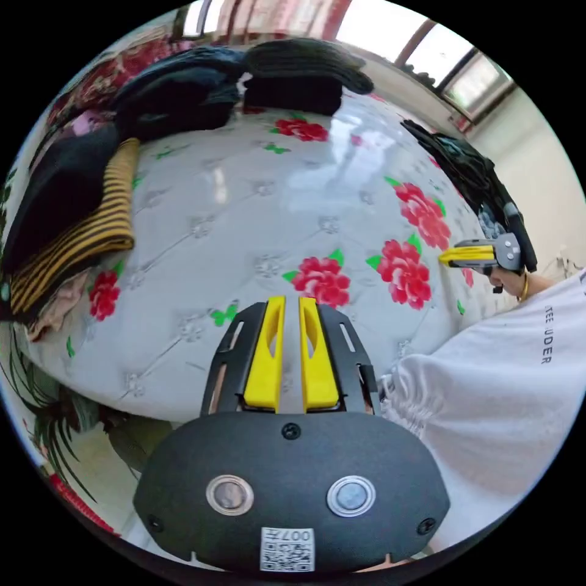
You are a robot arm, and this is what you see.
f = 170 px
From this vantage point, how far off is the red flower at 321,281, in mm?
Depth: 272 mm.
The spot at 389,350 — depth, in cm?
The spot at 389,350 sits about 26.5 cm away.
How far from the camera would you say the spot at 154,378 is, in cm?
It's roughly 19.0 cm from the lens.
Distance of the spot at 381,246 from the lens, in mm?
Approximately 313 mm.
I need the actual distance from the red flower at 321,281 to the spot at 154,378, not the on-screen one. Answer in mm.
That's roughly 308 mm.
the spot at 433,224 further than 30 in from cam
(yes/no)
no
